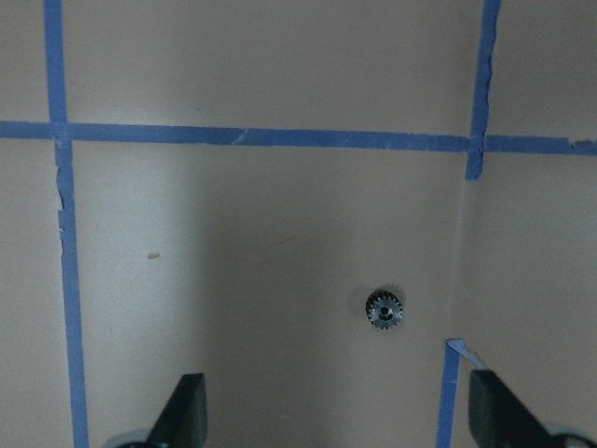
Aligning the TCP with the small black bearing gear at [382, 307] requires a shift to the right.
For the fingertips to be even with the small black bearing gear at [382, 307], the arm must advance 4 in.
